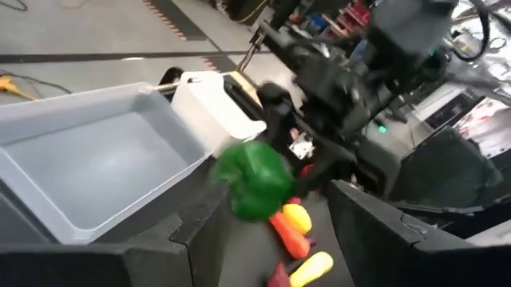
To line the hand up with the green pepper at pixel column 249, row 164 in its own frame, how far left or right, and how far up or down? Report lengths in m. 0.018 metres to the left, 0.044 metres down
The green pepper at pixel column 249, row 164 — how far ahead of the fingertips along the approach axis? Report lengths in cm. 12.7 centimetres
